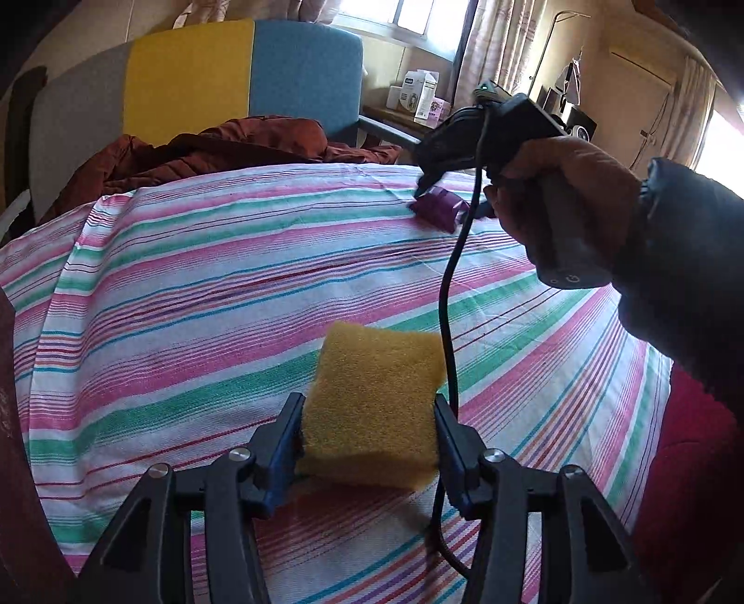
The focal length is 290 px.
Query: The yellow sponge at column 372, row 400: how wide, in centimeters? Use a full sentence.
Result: To fit around the yellow sponge at column 372, row 400, the fingers should spread 4.9 cm.
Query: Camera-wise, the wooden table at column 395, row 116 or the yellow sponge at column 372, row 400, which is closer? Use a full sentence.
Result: Checking the wooden table at column 395, row 116 against the yellow sponge at column 372, row 400, the one with less depth is the yellow sponge.
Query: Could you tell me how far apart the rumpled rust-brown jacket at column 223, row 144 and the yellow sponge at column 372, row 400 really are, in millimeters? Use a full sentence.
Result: The real-world distance between the rumpled rust-brown jacket at column 223, row 144 and the yellow sponge at column 372, row 400 is approximately 442 mm.
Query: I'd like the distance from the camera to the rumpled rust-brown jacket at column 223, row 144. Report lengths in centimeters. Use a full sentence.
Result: From where the picture was taken, the rumpled rust-brown jacket at column 223, row 144 is about 33.7 cm away.
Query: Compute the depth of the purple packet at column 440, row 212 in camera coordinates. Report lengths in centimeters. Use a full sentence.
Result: The purple packet at column 440, row 212 lies at roughly 27.4 cm from the camera.
